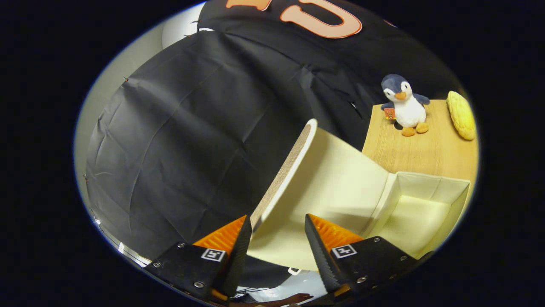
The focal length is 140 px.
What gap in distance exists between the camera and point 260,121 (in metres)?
0.63

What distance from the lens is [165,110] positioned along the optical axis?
0.47 m

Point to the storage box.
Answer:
(425, 213)

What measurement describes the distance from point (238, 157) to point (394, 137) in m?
0.64

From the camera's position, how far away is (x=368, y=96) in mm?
660

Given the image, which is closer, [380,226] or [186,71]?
[380,226]

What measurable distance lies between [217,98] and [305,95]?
0.48m

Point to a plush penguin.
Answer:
(404,104)

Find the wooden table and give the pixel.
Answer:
(425,149)

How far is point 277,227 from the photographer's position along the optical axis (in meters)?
0.15

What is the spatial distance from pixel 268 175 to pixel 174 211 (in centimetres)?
50.1

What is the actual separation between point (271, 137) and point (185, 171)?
43.6 cm

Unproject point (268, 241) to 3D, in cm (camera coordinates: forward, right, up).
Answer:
(14.5, -1.0, -11.6)

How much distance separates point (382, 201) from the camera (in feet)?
0.58

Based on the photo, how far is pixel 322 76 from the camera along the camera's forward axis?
0.66 metres

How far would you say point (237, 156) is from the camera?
0.60 metres

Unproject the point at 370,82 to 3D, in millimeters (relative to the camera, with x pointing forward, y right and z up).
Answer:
(559, 547, 515)

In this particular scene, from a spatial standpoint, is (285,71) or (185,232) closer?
(185,232)

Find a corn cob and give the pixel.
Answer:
(461, 115)

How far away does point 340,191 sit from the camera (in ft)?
0.54
